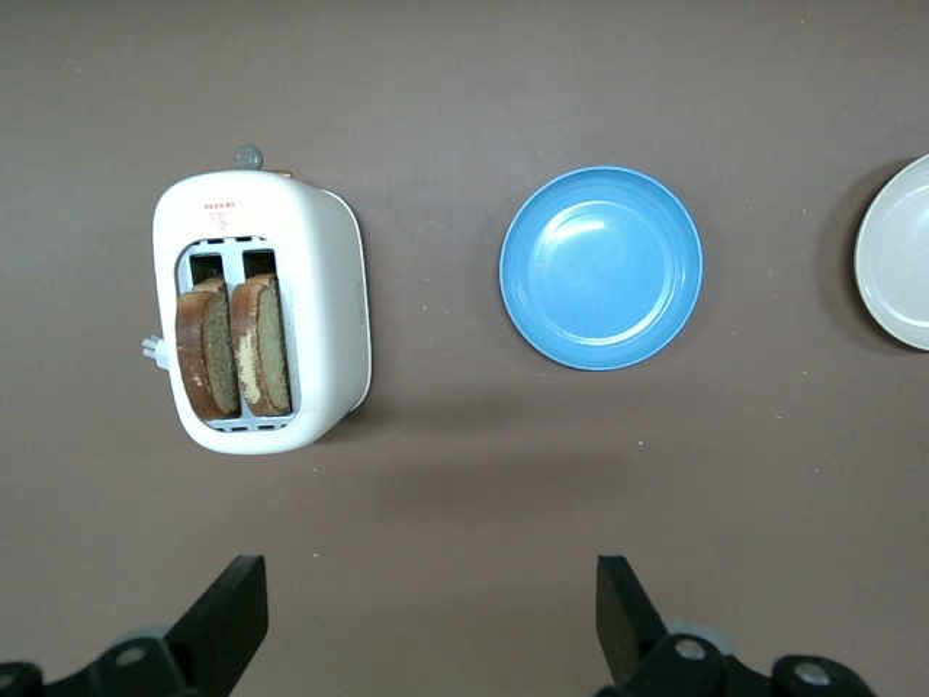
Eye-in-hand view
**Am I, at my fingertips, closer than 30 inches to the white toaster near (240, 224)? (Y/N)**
Y

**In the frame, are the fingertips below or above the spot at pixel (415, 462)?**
below

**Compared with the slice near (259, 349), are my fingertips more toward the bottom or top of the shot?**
bottom

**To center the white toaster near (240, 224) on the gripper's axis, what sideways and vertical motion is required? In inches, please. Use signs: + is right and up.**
[-6.2, 5.3]

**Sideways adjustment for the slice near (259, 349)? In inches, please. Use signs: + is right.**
-5.3

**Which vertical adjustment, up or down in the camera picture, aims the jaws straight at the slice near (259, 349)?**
up

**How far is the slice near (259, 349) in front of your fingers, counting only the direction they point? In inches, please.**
9.0

